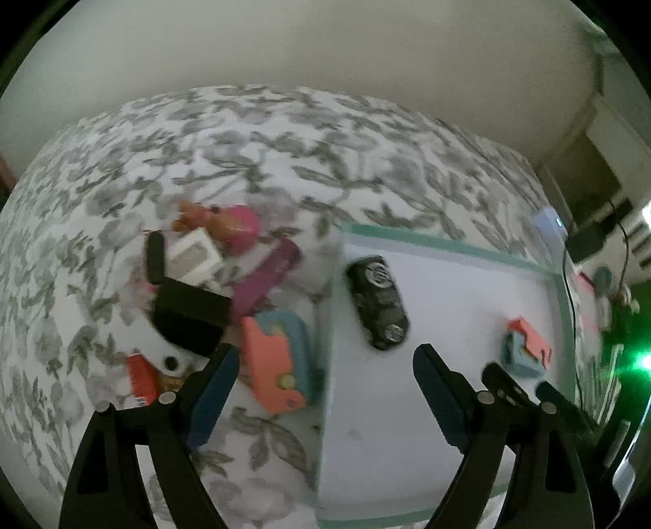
[request] Which is closest to the camera between point (459, 230) and point (118, 270)?
[reply] Point (118, 270), I think.
[request] Compare point (330, 167) with point (259, 283): which one is closer to the camera?
[reply] That's point (259, 283).
[request] Along the viewing direction, how far away is point (370, 349)? Answer in mm.
[reply] Close to 180 millimeters.
